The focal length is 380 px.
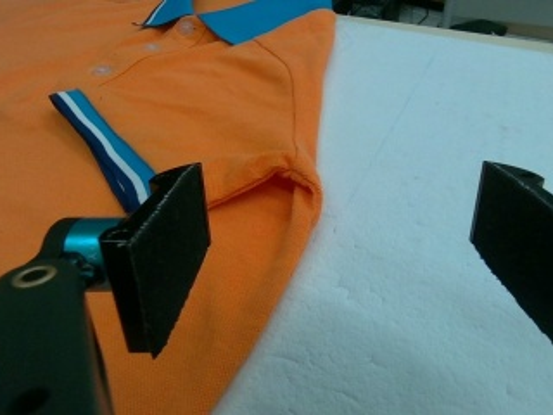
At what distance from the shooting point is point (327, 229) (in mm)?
168

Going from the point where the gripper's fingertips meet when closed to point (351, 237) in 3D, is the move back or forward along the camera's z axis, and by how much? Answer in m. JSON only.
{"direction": "forward", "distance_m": 0.051}

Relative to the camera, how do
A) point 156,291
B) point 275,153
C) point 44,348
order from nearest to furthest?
point 44,348 < point 156,291 < point 275,153

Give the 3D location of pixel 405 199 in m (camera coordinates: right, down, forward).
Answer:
(0.062, -0.004, 0.177)

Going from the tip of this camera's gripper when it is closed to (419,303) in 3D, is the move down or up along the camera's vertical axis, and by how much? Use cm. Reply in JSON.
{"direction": "down", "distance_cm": 3.0}

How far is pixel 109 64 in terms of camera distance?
284mm

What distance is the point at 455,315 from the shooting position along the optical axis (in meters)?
0.13

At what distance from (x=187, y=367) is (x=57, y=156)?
0.15 m

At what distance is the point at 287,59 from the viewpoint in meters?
0.27

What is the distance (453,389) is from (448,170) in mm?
114

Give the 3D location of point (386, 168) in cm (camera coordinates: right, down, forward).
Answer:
(5.8, -2.1, 19.5)

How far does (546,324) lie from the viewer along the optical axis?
76 mm

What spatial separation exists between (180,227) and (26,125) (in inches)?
7.98

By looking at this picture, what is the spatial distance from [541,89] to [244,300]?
253 mm

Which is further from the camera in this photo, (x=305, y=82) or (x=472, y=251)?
(x=305, y=82)

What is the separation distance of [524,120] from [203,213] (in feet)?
0.70

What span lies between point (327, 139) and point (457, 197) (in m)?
0.08

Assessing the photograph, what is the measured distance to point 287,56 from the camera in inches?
10.79

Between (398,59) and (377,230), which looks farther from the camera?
(398,59)

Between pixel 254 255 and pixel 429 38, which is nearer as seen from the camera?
pixel 254 255

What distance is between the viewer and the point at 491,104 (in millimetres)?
235

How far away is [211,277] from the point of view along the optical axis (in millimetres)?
149

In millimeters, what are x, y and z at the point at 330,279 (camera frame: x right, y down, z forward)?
(22, 29, 148)

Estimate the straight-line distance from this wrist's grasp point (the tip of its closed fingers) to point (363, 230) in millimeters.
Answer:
57

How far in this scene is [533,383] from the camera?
0.11m

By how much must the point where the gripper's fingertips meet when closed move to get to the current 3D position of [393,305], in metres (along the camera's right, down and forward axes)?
(0.025, 0.030, 0.026)

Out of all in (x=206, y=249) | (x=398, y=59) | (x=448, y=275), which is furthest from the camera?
(x=398, y=59)
